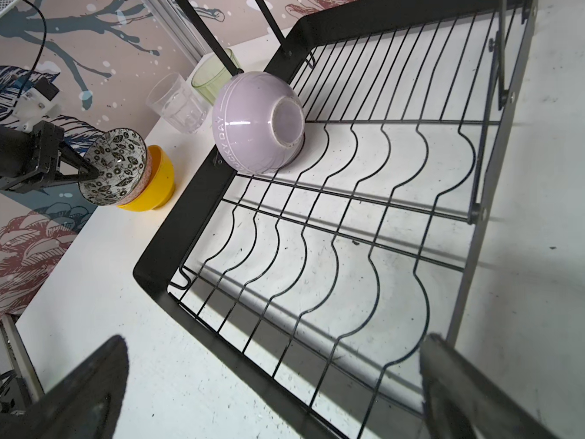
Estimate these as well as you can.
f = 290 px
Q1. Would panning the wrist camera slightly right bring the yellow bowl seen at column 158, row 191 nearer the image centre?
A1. No

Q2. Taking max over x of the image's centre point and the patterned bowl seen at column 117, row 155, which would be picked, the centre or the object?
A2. The centre

